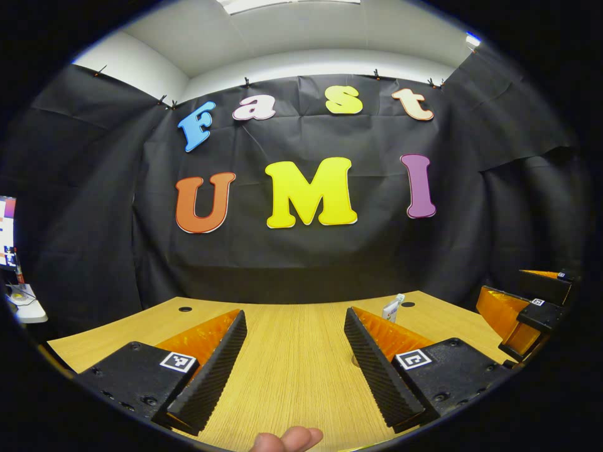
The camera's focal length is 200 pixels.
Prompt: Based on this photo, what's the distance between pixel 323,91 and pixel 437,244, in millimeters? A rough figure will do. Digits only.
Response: 763

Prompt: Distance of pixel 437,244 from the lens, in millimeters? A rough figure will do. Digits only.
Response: 572

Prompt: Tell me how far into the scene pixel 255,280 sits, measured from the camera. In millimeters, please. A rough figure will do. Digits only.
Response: 560

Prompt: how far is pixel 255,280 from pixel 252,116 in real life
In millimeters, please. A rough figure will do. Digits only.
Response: 648

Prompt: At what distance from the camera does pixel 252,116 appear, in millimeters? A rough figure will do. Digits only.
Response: 627

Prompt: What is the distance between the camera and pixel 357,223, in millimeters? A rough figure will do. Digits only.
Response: 570

